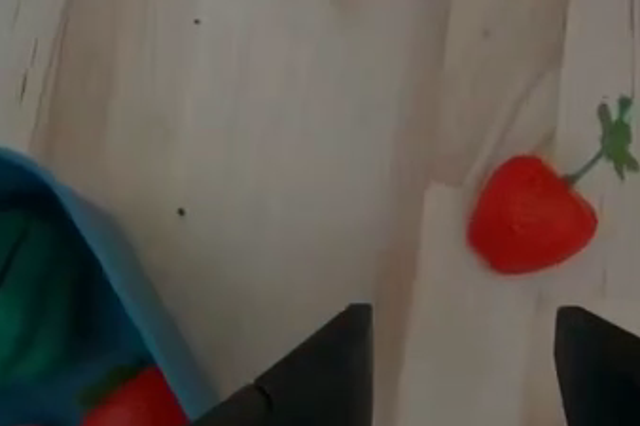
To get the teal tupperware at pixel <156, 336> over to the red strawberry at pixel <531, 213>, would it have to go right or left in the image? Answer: right
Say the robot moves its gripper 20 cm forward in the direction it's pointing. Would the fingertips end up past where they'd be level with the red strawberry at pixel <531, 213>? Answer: yes
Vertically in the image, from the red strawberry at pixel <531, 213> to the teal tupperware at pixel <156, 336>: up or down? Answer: down
